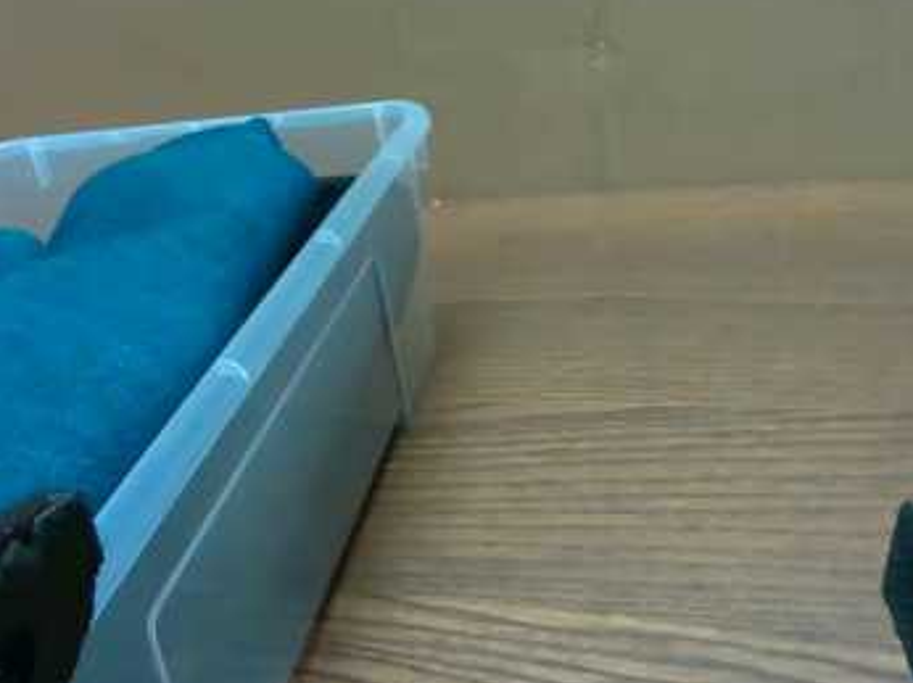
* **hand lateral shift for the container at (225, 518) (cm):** left by 7.7
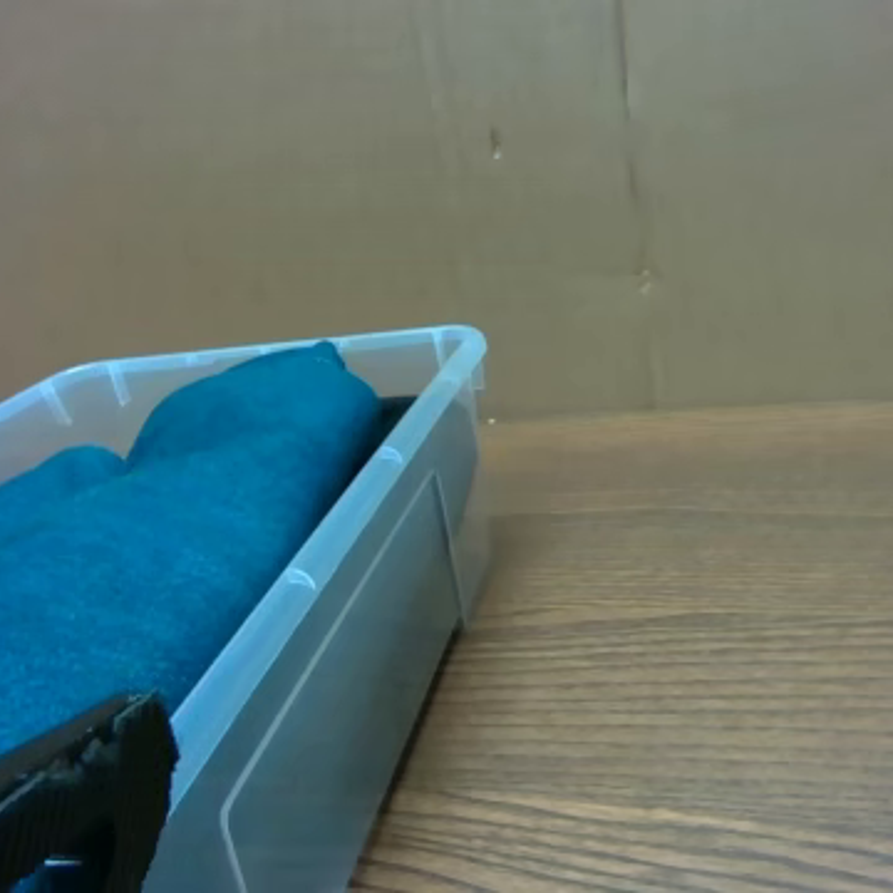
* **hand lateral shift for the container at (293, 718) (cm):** left by 7.7
